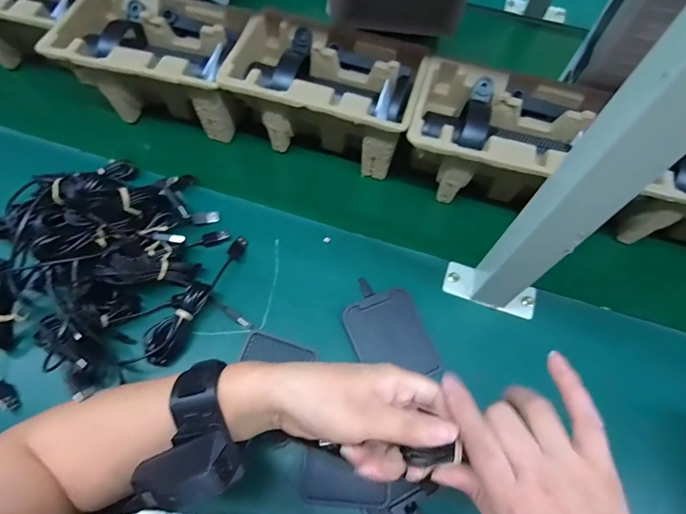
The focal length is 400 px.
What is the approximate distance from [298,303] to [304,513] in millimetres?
201

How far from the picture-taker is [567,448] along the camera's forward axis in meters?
0.23

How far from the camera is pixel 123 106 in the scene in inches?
20.83

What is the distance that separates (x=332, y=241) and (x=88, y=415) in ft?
0.96

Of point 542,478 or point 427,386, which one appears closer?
point 542,478

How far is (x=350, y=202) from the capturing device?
61.0 cm

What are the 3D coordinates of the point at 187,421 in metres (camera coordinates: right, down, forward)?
(-0.103, 0.108, 0.261)

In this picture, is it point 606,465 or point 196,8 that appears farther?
point 196,8

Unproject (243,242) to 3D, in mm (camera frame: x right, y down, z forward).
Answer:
(-116, -17, 464)

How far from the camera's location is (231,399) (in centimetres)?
25.9

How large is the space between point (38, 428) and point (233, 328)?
0.18 meters

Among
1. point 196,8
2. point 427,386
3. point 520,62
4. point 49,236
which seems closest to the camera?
point 427,386

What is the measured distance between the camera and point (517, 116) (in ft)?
1.55

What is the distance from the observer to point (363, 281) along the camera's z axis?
1.499ft

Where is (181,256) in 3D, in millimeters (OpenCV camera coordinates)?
(-185, -1, 452)

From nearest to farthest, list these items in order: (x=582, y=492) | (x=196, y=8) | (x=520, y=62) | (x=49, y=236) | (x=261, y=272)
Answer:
(x=582, y=492)
(x=49, y=236)
(x=261, y=272)
(x=196, y=8)
(x=520, y=62)

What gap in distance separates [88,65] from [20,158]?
0.645 ft

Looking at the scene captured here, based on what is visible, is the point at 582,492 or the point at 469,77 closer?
the point at 582,492

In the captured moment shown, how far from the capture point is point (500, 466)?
0.23m

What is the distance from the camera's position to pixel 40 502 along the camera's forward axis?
24.5 cm

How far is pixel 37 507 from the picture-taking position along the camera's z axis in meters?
0.24

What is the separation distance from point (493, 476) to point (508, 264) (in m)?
0.19

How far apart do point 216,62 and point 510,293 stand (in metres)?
0.43
